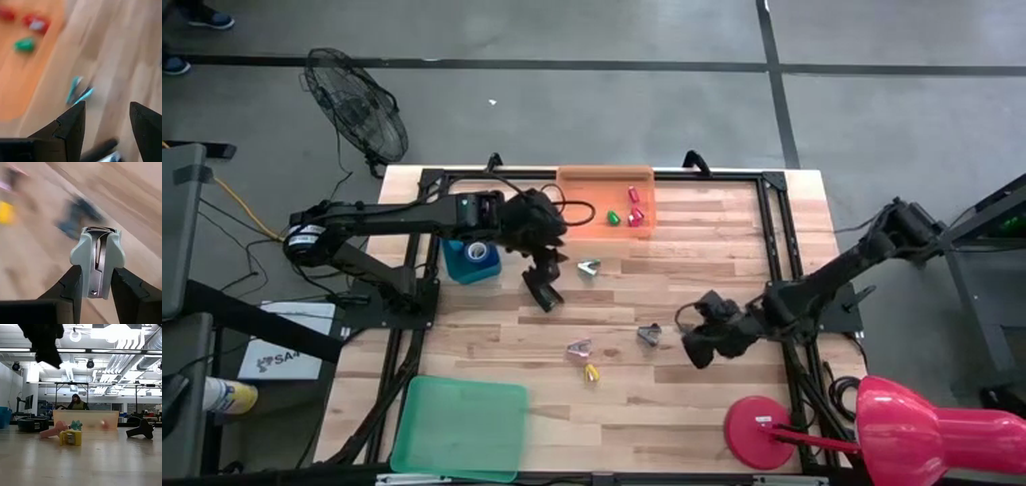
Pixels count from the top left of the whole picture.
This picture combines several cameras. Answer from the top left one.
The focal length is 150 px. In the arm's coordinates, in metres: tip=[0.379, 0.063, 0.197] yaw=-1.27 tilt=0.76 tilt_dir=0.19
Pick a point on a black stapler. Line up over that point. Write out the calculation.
Black stapler: pixel (100, 152)
Where the gripper would land: (90, 134)
Gap right in the image: about 0.015 m
Gap up in the image: about -0.031 m
Image right, in the arm's axes = (cos(yaw), sin(yaw)) = (cos(-1.27), sin(-1.27)) = (0.296, -0.955)
Image up, in the arm's axes = (-sin(yaw), cos(yaw)) = (0.955, 0.296)
Move = gap right * image right + gap up * image up = 0.015 * (0.296, -0.955) + (-0.031) * (0.955, 0.296) = (-0.025, -0.024) m
Goal = tip + move = (0.379, 0.063) + (-0.025, -0.024) = (0.354, 0.039) m
Distance to move = sqrt((-0.025)^2 + (-0.024)^2) = 0.035 m
Lined up before the move (within 0.02 m)? 0.035 >= 0.02, so no
